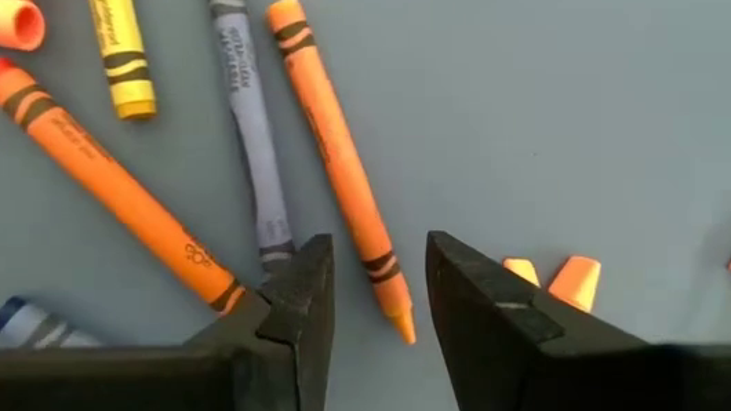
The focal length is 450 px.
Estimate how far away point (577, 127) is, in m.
0.14
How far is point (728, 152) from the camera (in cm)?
15.2
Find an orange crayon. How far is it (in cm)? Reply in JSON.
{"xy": [335, 156], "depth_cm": 11.0}
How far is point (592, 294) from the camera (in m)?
0.13
